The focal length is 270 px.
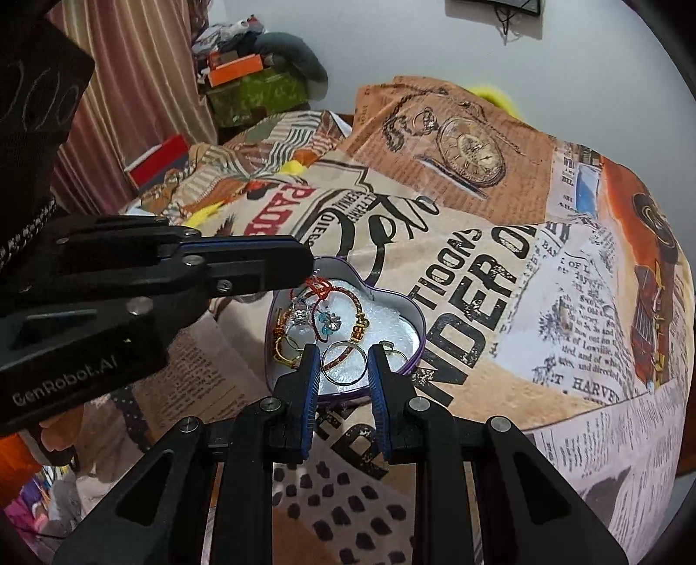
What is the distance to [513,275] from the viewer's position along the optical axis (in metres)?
0.191

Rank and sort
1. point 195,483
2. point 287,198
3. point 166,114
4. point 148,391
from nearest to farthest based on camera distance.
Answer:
point 195,483 < point 148,391 < point 287,198 < point 166,114

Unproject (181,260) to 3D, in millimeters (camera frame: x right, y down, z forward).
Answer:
(-50, -8, 74)

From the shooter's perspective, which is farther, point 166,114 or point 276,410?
point 166,114

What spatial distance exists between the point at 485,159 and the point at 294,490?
486mm

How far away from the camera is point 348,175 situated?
0.394 metres

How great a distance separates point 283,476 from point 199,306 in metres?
0.123

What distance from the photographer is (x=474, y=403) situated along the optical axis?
0.145 metres

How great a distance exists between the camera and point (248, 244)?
9.6cm

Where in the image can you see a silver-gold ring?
(344, 361)

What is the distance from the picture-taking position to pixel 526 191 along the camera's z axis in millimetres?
347

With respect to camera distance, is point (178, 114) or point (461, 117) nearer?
point (461, 117)

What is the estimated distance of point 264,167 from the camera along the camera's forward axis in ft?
2.494

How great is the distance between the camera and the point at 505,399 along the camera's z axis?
0.138 metres

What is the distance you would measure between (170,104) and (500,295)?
5.934 feet

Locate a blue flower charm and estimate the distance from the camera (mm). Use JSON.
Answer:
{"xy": [329, 320], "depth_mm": 172}

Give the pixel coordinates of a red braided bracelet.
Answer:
(344, 300)

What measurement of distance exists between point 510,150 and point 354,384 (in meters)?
0.491

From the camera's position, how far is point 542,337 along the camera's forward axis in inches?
6.10

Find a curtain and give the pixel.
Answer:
(144, 87)

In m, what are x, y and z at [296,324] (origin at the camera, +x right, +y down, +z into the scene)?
(-0.028, 0.025, 0.173)

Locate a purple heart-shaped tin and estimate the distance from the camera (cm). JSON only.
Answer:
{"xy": [416, 311], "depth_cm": 15.8}

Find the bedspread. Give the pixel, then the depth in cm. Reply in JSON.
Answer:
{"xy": [500, 278], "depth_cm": 19.1}
